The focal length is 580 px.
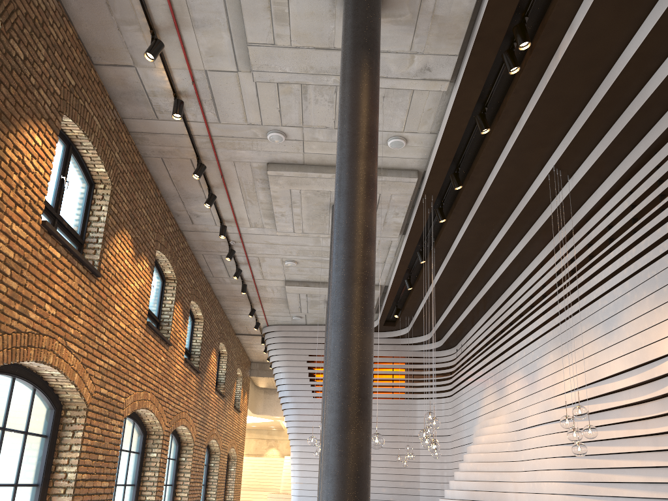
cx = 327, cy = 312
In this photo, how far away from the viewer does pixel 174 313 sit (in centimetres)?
1127

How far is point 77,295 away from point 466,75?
17.1 ft

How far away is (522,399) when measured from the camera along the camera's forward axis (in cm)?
1027

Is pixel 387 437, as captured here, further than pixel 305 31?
Yes

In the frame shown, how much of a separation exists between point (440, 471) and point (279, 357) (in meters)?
5.82

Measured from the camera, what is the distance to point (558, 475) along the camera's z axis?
344 inches

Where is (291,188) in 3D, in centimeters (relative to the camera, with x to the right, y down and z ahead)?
(-58, -202, 934)

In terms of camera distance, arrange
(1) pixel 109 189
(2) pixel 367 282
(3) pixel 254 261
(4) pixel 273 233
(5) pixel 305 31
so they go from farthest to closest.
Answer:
1. (3) pixel 254 261
2. (4) pixel 273 233
3. (1) pixel 109 189
4. (5) pixel 305 31
5. (2) pixel 367 282

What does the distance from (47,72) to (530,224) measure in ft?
23.2

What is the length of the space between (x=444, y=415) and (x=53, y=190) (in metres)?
12.2

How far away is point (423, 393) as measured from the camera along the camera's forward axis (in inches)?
668

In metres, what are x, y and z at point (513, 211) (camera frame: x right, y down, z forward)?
(2.99, -1.62, 9.22)

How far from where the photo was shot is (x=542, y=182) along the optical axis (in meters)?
8.03

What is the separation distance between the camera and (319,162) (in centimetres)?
881

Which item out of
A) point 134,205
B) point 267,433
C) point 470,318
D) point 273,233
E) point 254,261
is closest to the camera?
point 134,205

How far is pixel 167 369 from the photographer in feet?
36.1

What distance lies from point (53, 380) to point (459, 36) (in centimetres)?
596

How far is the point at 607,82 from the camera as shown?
615cm

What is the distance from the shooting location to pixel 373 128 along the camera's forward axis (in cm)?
512

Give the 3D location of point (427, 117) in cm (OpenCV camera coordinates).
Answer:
(133, -259, 763)

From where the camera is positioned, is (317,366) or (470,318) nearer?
(470,318)

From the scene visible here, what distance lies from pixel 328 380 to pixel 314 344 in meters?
13.2

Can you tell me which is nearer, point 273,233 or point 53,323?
point 53,323
